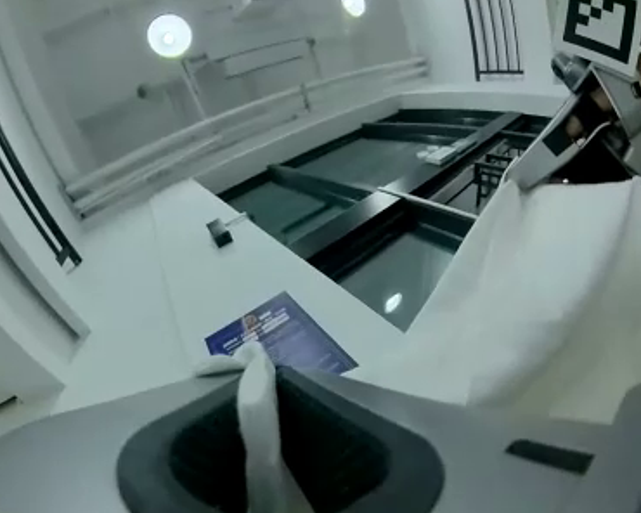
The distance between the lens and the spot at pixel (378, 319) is 0.71 m.
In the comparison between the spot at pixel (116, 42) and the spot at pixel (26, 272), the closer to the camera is the spot at pixel (26, 272).
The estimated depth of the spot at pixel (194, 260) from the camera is 1.15 m.
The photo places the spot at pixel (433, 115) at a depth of 3.76 m.
